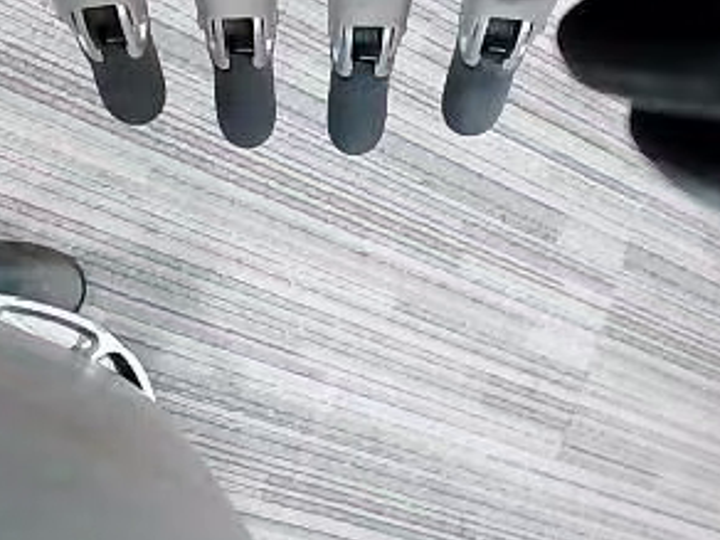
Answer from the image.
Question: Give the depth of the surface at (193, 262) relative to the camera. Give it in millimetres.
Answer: Roughly 620 millimetres

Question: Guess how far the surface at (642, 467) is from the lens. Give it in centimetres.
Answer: Roughly 79.4 centimetres

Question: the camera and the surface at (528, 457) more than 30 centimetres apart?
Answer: Yes

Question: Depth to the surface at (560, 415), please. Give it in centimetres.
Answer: Roughly 75.6 centimetres

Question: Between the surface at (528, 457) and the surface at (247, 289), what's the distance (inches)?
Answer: Roughly 12.9 inches

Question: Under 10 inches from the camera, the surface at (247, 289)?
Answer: No

